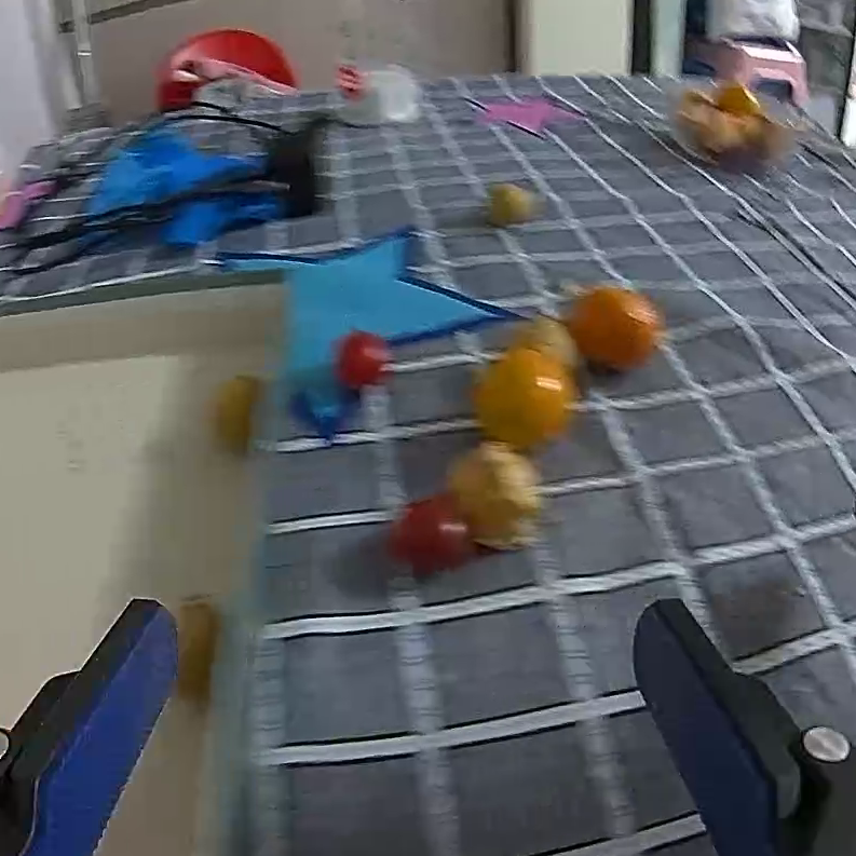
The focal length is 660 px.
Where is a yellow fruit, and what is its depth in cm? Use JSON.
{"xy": [494, 487], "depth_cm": 19.2}
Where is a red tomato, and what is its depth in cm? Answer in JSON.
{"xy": [434, 541], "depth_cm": 19.0}
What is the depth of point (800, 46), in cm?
168.9
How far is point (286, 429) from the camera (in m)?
0.25
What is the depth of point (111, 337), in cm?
28.1
